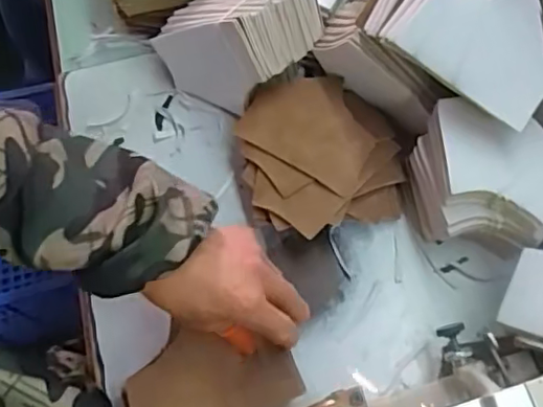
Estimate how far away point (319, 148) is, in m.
0.559
